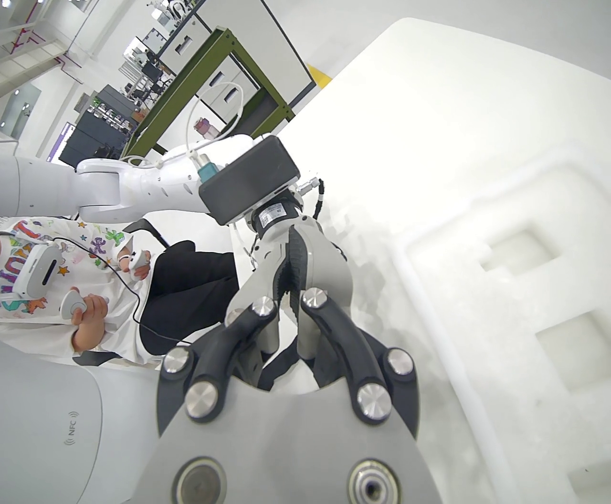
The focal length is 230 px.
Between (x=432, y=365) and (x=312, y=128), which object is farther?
(x=312, y=128)

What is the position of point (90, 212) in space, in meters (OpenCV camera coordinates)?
(-0.332, -0.048, 0.350)

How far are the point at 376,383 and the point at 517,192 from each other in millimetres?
254

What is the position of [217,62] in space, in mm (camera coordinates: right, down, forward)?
(-283, -637, 774)

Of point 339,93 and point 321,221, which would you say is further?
point 339,93

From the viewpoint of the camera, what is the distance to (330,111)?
48.2 cm

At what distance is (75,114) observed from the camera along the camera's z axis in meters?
4.615

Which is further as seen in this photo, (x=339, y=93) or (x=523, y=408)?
(x=339, y=93)

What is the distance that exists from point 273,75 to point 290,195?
1709 mm

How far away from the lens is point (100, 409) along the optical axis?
28.8 centimetres

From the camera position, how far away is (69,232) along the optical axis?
2.289ft

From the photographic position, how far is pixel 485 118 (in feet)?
0.909

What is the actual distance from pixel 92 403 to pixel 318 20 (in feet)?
10.568

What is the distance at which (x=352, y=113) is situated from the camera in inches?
17.12

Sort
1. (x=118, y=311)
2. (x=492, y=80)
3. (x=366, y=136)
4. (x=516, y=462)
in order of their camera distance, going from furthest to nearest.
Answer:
(x=118, y=311)
(x=366, y=136)
(x=492, y=80)
(x=516, y=462)

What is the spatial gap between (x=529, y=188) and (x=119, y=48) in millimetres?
7033

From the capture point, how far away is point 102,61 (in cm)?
447.0

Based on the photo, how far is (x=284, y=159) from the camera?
0.145 m

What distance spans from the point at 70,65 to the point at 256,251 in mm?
7444

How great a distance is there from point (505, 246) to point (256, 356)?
9.82 inches

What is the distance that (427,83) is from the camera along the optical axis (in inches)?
13.81

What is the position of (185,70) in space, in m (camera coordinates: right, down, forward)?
(-0.493, -0.755, 0.953)

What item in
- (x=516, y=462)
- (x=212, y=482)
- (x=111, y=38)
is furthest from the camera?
(x=111, y=38)
